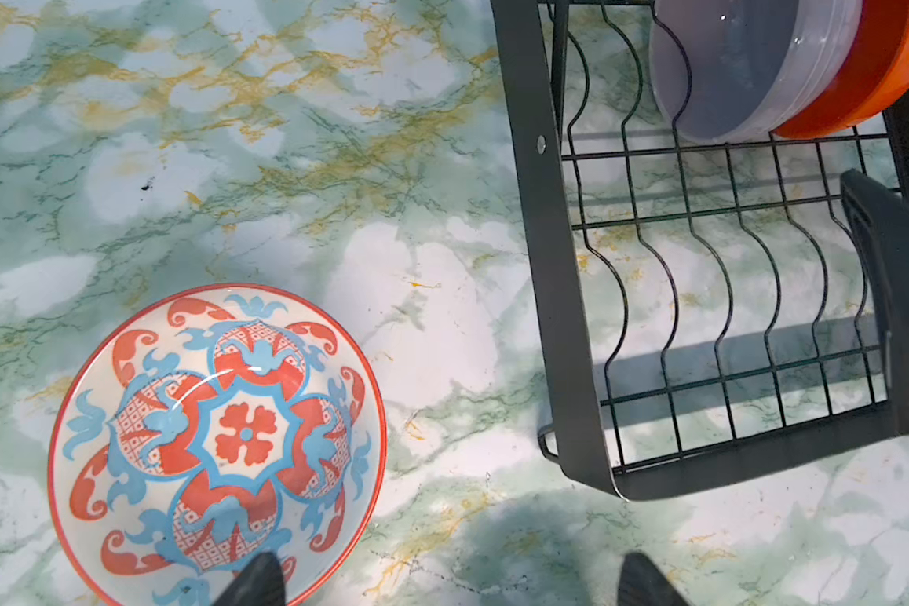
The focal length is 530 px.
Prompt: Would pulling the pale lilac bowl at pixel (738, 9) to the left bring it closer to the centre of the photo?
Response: Yes

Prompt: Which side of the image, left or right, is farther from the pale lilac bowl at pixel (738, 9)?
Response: Left

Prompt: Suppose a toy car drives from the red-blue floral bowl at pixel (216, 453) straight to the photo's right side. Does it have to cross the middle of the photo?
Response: Yes

